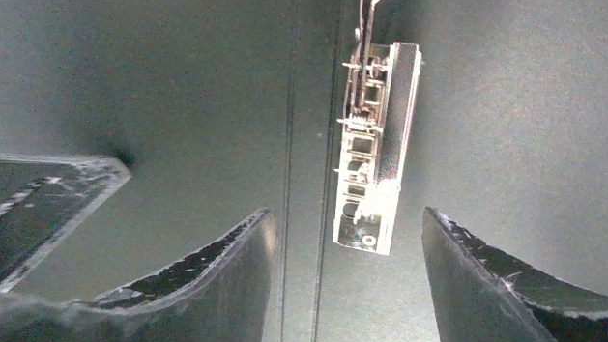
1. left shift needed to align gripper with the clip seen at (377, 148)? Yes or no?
No
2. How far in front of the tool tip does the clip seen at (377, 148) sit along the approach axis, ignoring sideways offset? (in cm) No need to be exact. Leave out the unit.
4
